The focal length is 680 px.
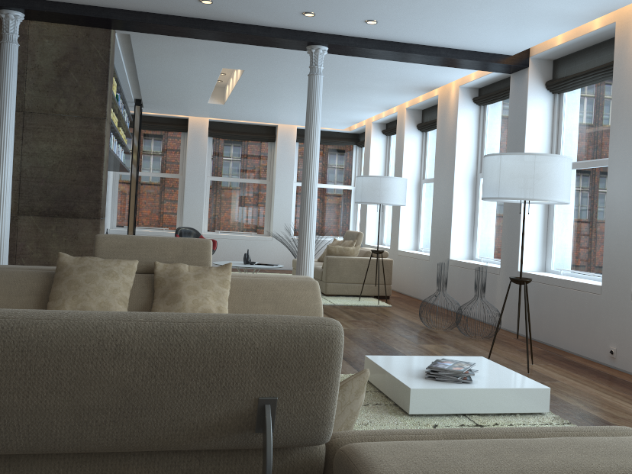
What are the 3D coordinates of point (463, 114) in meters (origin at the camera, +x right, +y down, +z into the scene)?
(1.99, -1.65, 9.05)

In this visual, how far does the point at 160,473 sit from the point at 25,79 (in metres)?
6.16

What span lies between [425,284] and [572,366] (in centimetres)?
420

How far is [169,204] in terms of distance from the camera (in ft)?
45.5

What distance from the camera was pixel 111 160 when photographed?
356 inches

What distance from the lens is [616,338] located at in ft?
18.8

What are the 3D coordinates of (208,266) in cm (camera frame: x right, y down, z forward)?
(-74, 20, 469)

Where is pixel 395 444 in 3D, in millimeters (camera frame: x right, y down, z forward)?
(158, 411, 1354)

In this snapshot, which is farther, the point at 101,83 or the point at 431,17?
the point at 101,83

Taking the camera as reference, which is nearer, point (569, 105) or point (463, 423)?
point (463, 423)

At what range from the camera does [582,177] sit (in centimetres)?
684

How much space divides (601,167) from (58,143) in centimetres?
532

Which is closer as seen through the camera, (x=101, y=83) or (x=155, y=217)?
(x=101, y=83)

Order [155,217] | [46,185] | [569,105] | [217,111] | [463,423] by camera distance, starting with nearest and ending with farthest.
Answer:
[463,423], [46,185], [569,105], [217,111], [155,217]

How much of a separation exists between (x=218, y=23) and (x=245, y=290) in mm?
3119

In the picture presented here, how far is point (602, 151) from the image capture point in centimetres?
659

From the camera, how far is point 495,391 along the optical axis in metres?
4.04

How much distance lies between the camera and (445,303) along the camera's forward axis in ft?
30.1

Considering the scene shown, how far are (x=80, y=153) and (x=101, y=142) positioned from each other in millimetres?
235

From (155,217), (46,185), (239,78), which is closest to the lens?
(46,185)

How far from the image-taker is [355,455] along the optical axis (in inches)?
50.9

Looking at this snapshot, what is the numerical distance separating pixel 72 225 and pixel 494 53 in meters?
4.73

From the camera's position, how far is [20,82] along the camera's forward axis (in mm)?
6559
